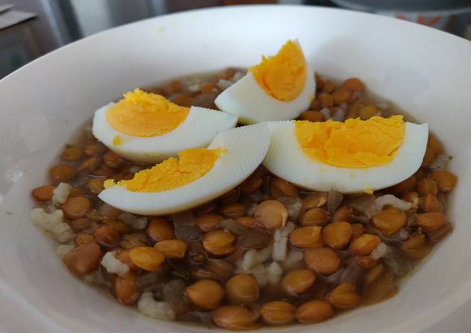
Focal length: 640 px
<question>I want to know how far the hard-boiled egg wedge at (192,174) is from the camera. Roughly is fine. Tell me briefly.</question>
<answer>It's roughly 0.17 metres from the lens.</answer>
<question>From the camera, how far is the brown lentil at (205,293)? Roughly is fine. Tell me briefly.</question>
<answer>0.15 metres.</answer>
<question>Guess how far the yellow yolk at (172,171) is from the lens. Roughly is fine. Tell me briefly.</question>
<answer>About 0.17 metres from the camera.</answer>
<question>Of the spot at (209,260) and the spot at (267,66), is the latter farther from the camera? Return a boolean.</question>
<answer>true</answer>
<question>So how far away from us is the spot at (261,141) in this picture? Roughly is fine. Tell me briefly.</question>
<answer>0.18 metres or so.</answer>
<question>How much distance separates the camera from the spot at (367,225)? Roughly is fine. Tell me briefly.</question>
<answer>The spot at (367,225) sits about 0.17 metres away.</answer>
